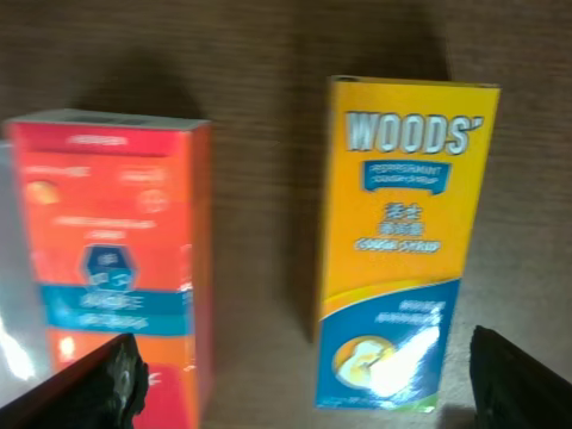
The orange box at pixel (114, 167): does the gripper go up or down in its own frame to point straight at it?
In the end effector's frame, the vertical direction toward the orange box at pixel (114, 167) is up.
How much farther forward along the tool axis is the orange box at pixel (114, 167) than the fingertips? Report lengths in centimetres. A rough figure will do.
The approach-axis offset between the TCP and the orange box at pixel (114, 167) is 7cm.
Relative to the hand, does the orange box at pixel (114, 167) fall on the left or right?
Measured against the claw, the orange box at pixel (114, 167) lies left.
